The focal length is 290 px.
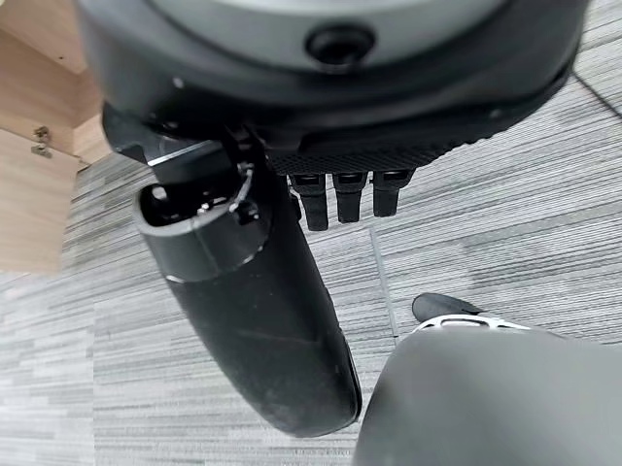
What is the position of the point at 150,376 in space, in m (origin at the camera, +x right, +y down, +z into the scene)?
(-0.481, 0.402, 0.883)

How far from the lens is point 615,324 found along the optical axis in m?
0.457

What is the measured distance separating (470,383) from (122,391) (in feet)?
3.705

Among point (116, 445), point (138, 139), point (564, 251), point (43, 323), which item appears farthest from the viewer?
point (43, 323)

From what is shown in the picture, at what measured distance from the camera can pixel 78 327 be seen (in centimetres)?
110.3

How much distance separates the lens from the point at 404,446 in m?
0.106

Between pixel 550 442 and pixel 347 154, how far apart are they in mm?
104

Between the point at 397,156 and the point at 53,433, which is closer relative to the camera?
the point at 397,156

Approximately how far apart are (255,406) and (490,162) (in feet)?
2.096

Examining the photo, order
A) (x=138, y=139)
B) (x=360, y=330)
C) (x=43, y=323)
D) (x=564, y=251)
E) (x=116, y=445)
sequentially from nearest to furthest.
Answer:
1. (x=138, y=139)
2. (x=564, y=251)
3. (x=360, y=330)
4. (x=116, y=445)
5. (x=43, y=323)

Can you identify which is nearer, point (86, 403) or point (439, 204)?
point (439, 204)

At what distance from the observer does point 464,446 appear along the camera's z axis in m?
0.096

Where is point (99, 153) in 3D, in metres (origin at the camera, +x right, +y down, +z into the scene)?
(-0.782, -0.330, 1.091)

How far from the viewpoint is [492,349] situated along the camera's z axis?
0.424 ft

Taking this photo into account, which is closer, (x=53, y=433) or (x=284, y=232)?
(x=284, y=232)

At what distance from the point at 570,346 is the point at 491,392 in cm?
5.2

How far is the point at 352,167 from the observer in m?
0.074

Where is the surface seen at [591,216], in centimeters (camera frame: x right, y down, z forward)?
(47.3, -4.3, 49.1)

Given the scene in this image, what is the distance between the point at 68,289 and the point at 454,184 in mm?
1417

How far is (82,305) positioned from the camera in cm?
111.2

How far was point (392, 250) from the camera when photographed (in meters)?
0.621

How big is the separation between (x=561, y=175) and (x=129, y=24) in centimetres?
67.7

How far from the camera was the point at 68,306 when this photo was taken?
115.4cm
